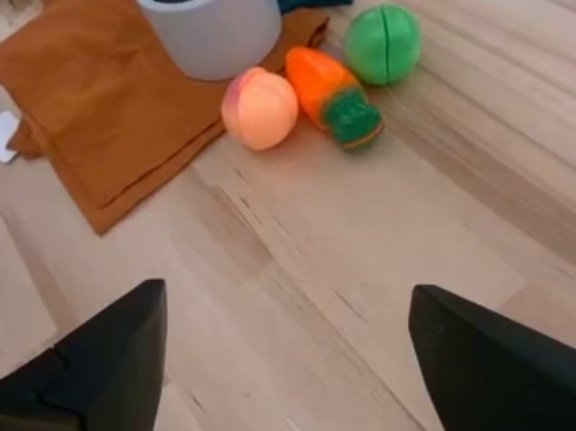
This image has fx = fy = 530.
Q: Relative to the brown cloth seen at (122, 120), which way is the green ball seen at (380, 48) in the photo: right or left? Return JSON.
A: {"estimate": "right"}
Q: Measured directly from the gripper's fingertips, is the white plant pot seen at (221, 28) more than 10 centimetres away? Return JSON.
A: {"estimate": true}
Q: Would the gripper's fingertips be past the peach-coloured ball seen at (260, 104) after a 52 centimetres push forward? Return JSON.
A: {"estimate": true}
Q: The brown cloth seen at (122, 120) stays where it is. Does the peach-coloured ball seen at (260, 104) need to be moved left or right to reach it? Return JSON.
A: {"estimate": "left"}
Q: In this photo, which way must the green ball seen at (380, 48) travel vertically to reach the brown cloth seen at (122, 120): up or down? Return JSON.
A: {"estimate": "down"}
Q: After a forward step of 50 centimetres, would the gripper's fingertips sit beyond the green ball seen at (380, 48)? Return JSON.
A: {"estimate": true}
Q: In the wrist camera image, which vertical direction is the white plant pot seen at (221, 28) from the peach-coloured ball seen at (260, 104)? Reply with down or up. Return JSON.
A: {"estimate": "up"}
